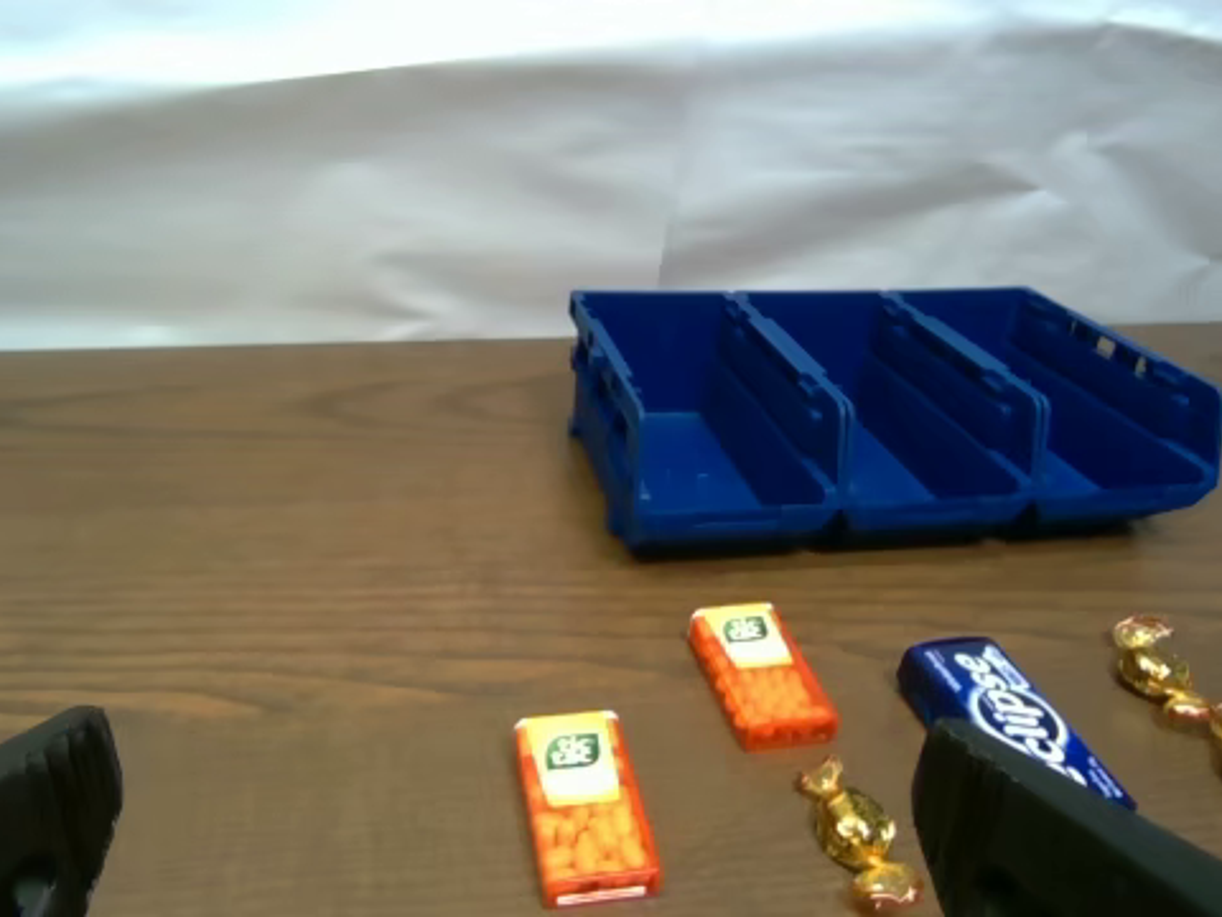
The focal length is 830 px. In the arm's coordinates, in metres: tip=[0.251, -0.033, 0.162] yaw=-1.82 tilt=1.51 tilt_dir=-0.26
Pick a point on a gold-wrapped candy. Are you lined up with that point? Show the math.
Gold-wrapped candy: at (854, 826)
Where the gripper would land if lowered straight down: below the image
Gap right in the image ~ 0.119 m
Gap up in the image ~ 0.117 m
Image right, in the arm's axes = (cos(yaw), sin(yaw)) = (cos(-1.82), sin(-1.82)) = (-0.247, -0.969)
Image up, in the arm's axes = (-sin(yaw), cos(yaw)) = (0.969, -0.247)
Move = gap right * image right + gap up * image up = 0.119 * (-0.247, -0.969) + 0.117 * (0.969, -0.247) = (0.084, -0.144) m
Target = tip + move = (0.251, -0.033) + (0.084, -0.144) = (0.335, -0.177) m
Length of the move = sqrt(0.084**2 + (-0.144)**2) = 0.167 m
Lined up (within 0.02 m)? 0.167 >= 0.02, so no
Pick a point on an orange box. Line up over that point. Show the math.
Orange box: at (586, 818)
Where the gripper would land if lowered straight down: below the image
Gap right in the image ~ 0.029 m
Gap up in the image ~ 0.112 m
Image right, in the arm's axes = (cos(yaw), sin(yaw)) = (cos(-1.82), sin(-1.82)) = (-0.247, -0.969)
Image up, in the arm's axes = (-sin(yaw), cos(yaw)) = (0.969, -0.247)
Move = gap right * image right + gap up * image up = 0.029 * (-0.247, -0.969) + 0.112 * (0.969, -0.247) = (0.101, -0.056) m
Target = tip + move = (0.251, -0.033) + (0.101, -0.056) = (0.352, -0.089) m
Length of the move = sqrt(0.101**2 + (-0.056)**2) = 0.115 m
Lined up before the move (within 0.02 m)? 0.115 >= 0.02, so no
